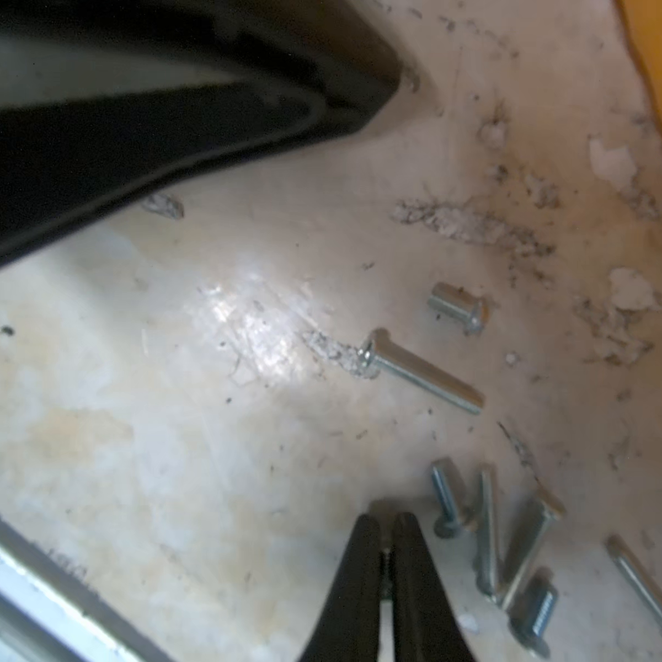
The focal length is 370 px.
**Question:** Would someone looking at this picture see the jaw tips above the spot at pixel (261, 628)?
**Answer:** Yes.

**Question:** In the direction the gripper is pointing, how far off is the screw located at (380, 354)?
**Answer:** 1.5 centimeters.

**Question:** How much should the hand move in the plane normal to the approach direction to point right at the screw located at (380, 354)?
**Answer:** 0.3 centimeters to the right; 4.2 centimeters up.

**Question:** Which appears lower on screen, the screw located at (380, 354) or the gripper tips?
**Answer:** The gripper tips.

